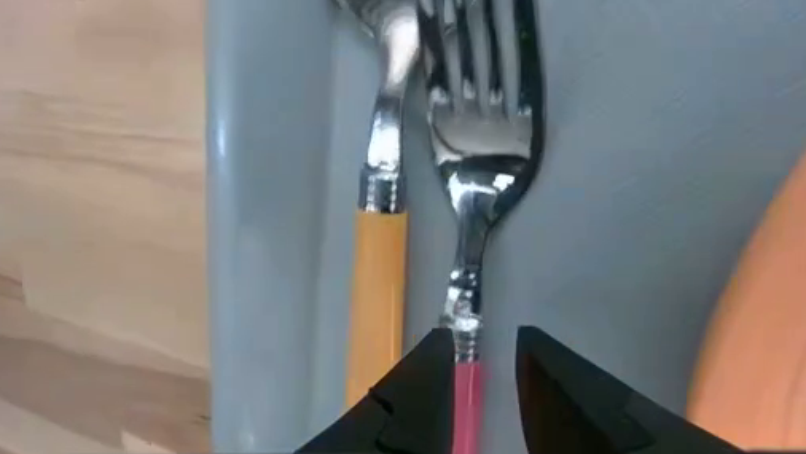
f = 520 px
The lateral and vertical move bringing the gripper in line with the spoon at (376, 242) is 2.6 cm left and 1.6 cm up.
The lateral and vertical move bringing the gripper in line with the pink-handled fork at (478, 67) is 0.3 cm left and 5.5 cm up.
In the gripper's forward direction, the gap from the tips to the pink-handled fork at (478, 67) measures 1.7 cm.
